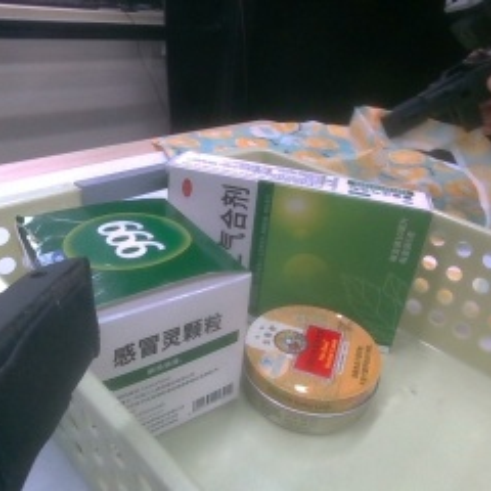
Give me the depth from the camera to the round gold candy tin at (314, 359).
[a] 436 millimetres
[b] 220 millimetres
[b]
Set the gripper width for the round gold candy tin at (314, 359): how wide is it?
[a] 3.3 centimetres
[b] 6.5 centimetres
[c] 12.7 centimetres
[b]
